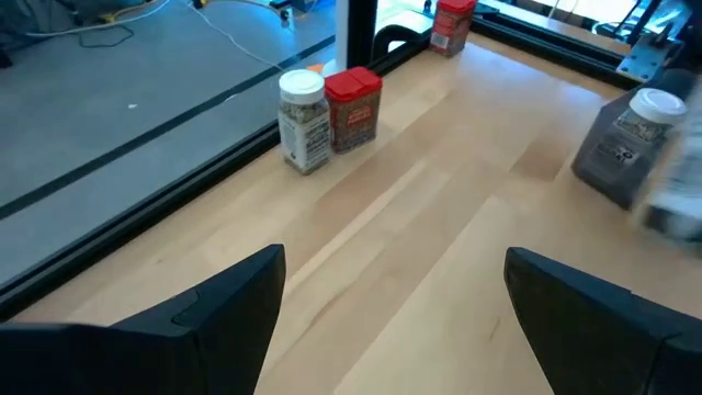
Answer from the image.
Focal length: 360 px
(1) How far do I need to slide sideways to line up with the red-lidded spice container @ (354, 86)? I need it in centimeters.
Solution: left: 1.1 centimetres
(2) The white-lidded jar @ (303, 109) — how much sideways and how much up or down to line up? I need it in centimeters.
Solution: left: 6.2 centimetres; up: 2.1 centimetres
(3) How far is the white-lidded jar @ (303, 109) in front of your fingers, counting only the gripper's forward direction? I need it in centimeters.
Solution: 26.5 centimetres
(4) How far in the gripper's pointing direction does the red-lidded spice container @ (354, 86) lie beyond the fingertips? I need it in centimeters.
Solution: 31.9 centimetres
(5) Please report the up or down distance, in the wrist camera image, between the gripper's pointing line and the red-lidded spice container @ (354, 86). I need it in centimeters.
Solution: up: 4.1 centimetres
